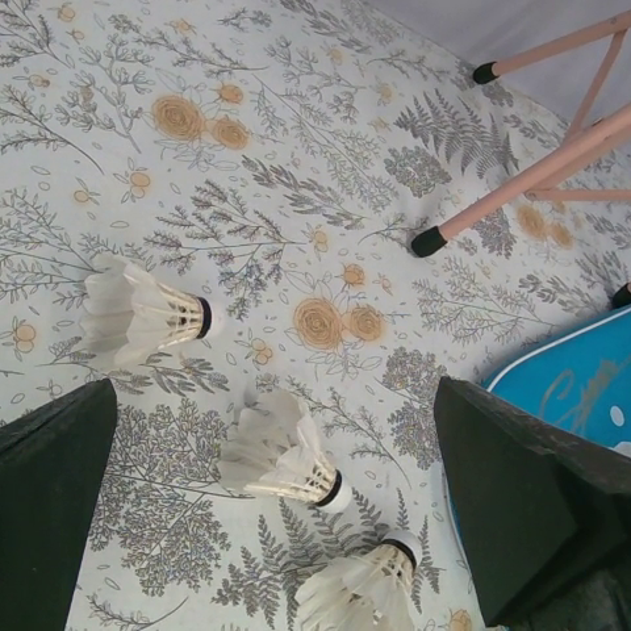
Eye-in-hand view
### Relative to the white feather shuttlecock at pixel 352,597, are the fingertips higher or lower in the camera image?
Higher.

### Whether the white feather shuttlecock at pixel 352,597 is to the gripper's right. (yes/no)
Yes.

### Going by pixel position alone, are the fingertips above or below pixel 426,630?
Above.

